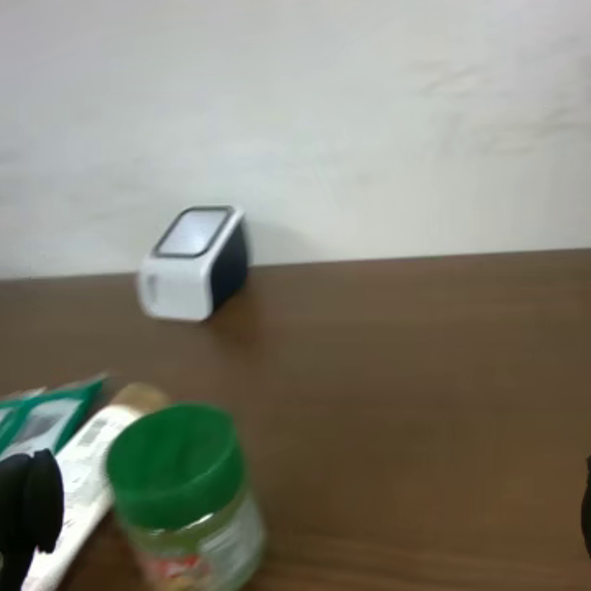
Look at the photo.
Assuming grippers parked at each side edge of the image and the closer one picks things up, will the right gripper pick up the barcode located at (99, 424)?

no

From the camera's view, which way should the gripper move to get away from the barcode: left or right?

right

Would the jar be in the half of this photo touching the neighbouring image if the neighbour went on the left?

yes

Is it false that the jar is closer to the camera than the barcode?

no

